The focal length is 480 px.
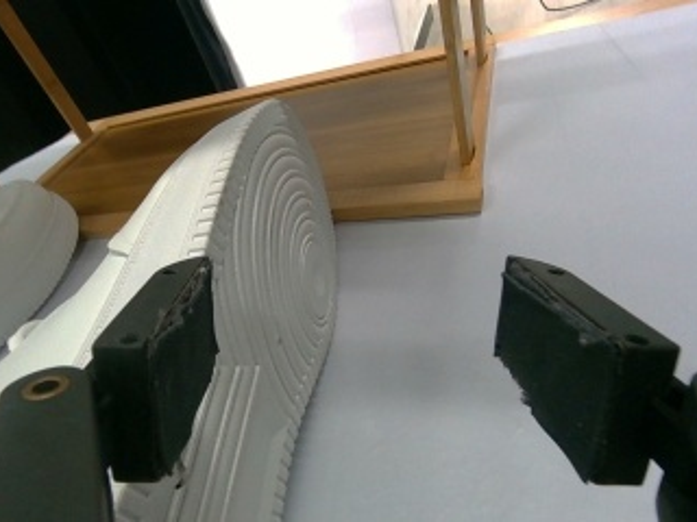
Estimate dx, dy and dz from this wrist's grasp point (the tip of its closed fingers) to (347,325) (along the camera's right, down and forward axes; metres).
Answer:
(-0.002, 0.025, 0.119)

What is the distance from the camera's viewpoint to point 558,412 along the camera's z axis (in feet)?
0.268

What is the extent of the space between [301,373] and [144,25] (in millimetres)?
1752

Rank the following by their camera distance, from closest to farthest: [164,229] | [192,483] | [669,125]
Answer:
[192,483]
[164,229]
[669,125]

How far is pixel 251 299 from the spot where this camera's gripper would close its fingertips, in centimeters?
5.4

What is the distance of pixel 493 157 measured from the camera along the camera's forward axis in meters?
0.296

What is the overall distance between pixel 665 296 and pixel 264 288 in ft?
0.521

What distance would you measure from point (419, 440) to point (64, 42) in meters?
1.709

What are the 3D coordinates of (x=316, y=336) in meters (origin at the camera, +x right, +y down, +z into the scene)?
(-0.014, 0.033, 0.209)

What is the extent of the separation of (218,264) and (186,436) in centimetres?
6.0

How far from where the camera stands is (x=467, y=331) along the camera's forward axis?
0.210 m

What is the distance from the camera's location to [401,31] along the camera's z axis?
1.851 meters

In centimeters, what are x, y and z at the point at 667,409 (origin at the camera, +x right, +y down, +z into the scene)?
(4.3, 2.0, 6.7)

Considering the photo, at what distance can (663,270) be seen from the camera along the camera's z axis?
8.11 inches

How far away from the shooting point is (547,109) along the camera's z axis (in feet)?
1.039

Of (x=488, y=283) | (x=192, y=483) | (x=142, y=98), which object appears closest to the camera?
(x=192, y=483)

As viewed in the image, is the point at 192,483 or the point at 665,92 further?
the point at 665,92

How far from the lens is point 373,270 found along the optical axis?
0.253 meters

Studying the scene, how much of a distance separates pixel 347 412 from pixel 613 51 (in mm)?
321

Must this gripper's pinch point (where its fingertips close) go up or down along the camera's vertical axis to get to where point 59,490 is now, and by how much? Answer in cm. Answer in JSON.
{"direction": "down", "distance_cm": 1.7}

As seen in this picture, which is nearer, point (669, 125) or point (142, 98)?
point (669, 125)

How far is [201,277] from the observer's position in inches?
3.57

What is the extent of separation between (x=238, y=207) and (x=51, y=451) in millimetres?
113

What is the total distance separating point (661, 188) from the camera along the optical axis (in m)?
0.241

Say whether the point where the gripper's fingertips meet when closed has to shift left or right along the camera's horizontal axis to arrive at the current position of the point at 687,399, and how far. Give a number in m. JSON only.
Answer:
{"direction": "right", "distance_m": 0.044}

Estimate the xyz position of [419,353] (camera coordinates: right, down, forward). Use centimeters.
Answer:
(3.0, 4.0, 20.8)

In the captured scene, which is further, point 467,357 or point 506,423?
point 467,357
